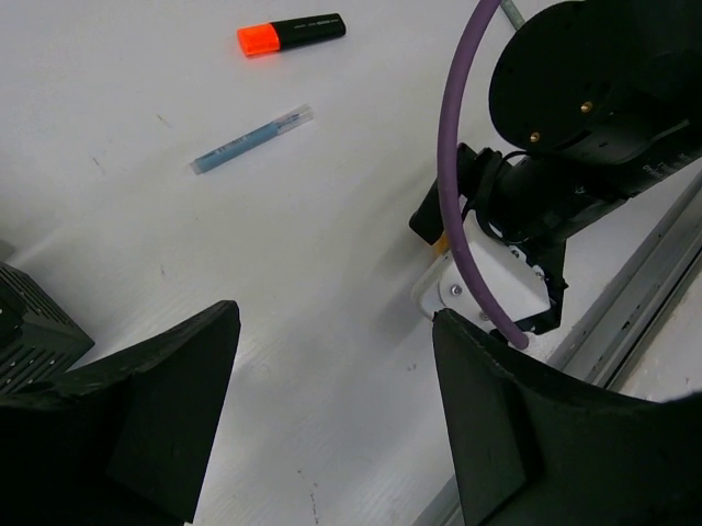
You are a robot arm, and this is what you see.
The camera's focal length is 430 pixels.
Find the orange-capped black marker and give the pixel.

[291, 33]

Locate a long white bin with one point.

No long white bin in view, so I can't say.

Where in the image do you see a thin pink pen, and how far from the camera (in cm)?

I can't spot any thin pink pen.

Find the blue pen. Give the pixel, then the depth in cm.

[251, 138], 37 cm

